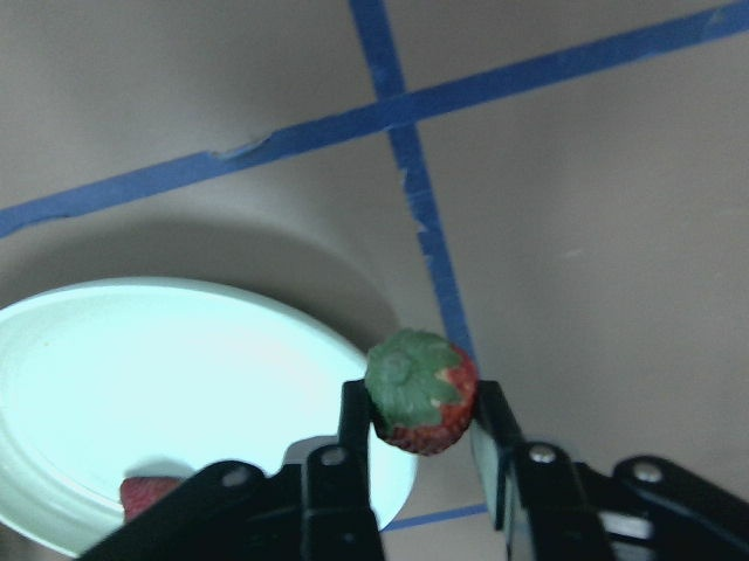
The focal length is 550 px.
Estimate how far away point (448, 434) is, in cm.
13.7
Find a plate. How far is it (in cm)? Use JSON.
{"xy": [134, 376], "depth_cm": 22.6}
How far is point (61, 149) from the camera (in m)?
0.175
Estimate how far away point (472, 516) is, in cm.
31.5
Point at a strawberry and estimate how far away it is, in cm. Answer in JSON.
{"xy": [419, 379], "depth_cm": 13.4}
